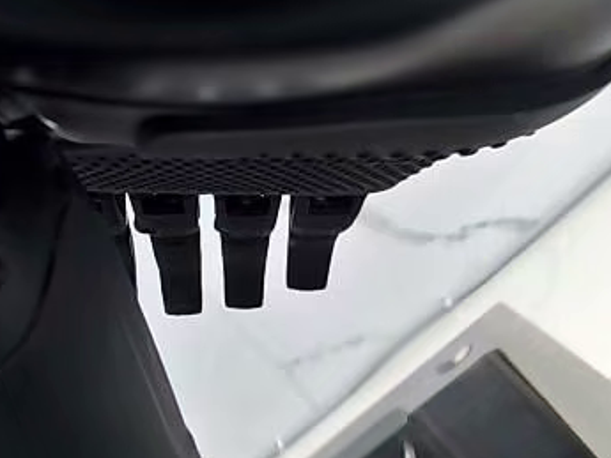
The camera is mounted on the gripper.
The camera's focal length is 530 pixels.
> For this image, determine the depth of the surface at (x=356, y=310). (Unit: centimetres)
About 49.5cm.
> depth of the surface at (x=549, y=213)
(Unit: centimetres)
About 44.2cm.
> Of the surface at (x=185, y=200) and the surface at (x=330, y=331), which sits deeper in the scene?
The surface at (x=330, y=331).
